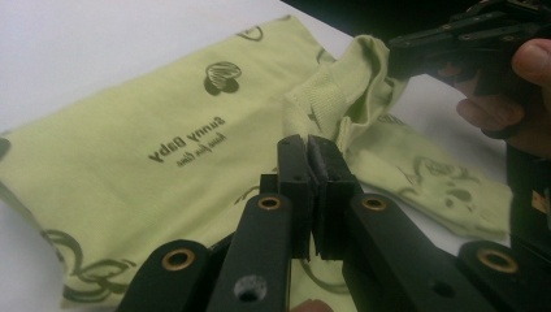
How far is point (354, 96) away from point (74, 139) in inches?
6.37

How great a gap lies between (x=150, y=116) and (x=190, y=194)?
60 millimetres

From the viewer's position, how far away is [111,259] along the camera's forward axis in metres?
0.112

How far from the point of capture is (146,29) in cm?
26.9

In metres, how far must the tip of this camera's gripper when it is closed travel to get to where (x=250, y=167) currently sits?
0.074

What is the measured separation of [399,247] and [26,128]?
0.187m

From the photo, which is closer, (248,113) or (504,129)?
(248,113)

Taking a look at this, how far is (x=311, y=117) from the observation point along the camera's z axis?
151 millimetres

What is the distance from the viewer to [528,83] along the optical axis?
0.679ft

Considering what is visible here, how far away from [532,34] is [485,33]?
0.025 meters

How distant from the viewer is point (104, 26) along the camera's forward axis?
254 mm

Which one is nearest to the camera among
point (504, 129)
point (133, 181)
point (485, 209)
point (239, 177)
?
point (133, 181)

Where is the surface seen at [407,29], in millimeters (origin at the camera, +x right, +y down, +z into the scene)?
(187, -180, 397)

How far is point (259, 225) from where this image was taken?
0.066m

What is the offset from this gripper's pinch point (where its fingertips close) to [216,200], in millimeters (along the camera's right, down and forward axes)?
(-43, 23, 48)

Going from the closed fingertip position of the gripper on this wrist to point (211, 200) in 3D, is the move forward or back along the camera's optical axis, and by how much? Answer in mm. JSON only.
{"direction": "forward", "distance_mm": 47}

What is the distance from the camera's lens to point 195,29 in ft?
0.963

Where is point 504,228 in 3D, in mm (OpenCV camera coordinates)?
(159, 50, 193)

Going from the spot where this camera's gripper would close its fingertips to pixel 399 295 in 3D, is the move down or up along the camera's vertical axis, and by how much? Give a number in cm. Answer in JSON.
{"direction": "down", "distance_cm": 2.3}

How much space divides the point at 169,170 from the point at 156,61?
12.4 cm

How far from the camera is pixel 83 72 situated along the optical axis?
207 millimetres

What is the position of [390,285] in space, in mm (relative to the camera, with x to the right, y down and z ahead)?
(22, 25, 53)

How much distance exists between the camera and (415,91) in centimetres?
32.2

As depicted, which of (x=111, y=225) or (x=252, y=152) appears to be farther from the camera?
(x=252, y=152)

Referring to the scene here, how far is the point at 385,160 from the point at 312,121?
0.311 ft

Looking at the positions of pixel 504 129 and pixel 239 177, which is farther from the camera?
pixel 504 129

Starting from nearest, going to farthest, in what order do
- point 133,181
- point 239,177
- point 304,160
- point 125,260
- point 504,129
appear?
point 304,160 < point 125,260 < point 133,181 < point 239,177 < point 504,129
